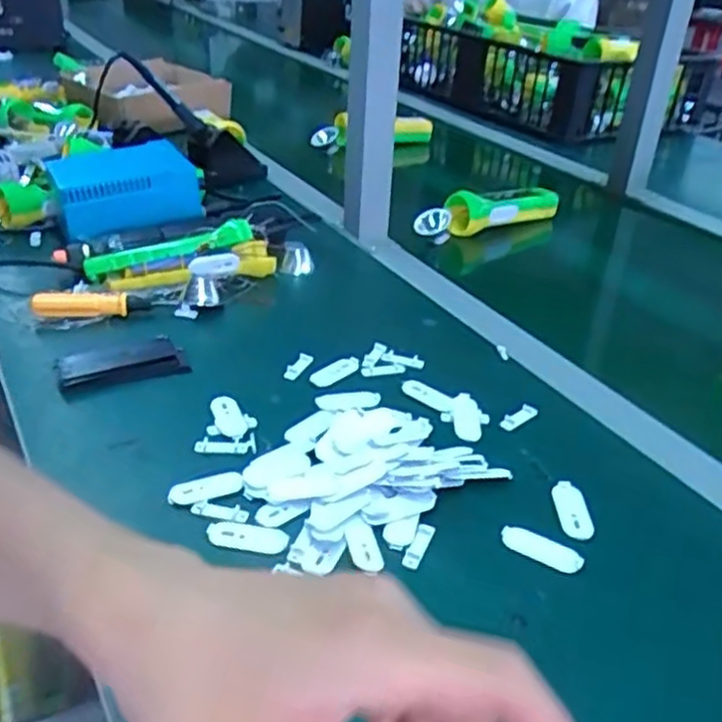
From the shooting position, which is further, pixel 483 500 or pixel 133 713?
pixel 483 500

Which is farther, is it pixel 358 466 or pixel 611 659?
pixel 358 466

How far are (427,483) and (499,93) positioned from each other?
1.212 metres

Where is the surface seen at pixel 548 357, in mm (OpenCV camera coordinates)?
(171, -3, 675)

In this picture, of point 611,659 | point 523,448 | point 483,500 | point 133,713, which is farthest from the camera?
point 523,448

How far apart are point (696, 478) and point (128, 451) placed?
41.3cm

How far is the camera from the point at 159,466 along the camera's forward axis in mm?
517

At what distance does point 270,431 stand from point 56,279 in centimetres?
34.8

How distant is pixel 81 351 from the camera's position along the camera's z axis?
0.633 metres

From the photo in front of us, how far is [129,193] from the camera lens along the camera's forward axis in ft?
2.524

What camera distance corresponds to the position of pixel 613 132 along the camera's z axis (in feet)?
4.627

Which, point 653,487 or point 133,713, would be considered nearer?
point 133,713

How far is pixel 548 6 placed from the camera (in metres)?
2.270

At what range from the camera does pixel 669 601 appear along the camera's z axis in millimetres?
443

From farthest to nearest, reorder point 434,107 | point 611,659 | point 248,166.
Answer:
point 434,107 > point 248,166 > point 611,659

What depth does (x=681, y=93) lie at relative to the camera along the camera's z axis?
1.582 m

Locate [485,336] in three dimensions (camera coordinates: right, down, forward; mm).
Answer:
(119, -23, 704)

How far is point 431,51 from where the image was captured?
1649mm

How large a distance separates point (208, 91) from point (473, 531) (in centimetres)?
103.9

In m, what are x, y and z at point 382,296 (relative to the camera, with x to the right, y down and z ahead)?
(0.023, -0.068, 0.785)

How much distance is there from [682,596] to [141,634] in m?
0.347

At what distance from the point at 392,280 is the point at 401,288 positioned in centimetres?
2.0

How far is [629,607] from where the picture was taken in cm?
44.5
